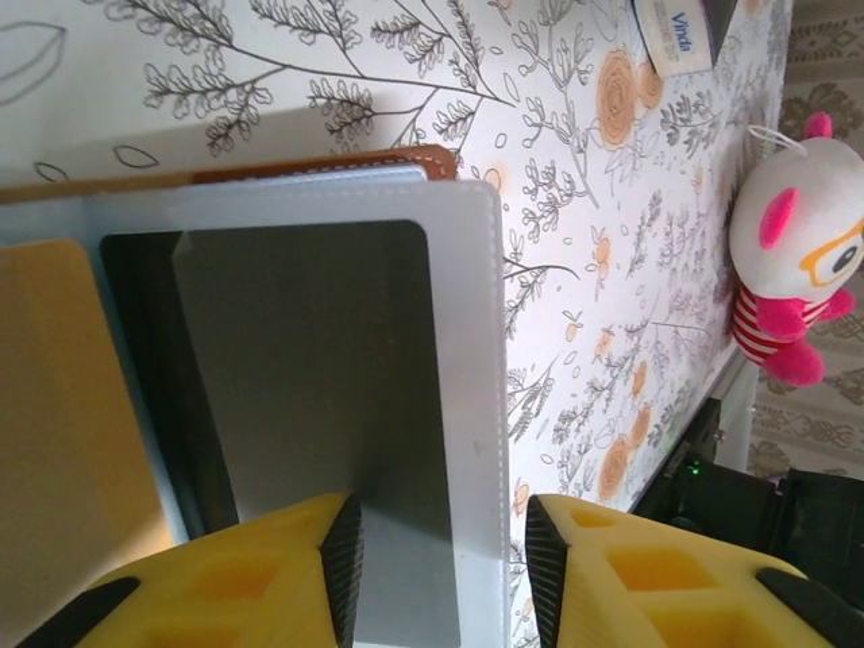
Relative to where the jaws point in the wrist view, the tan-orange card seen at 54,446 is 2.2 cm up.
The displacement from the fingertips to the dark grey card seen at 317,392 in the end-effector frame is 2.2 cm left, 2.3 cm up and 0.5 cm forward.
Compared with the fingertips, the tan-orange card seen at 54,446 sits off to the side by 5.9 cm left.
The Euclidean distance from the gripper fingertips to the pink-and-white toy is 35.8 cm.
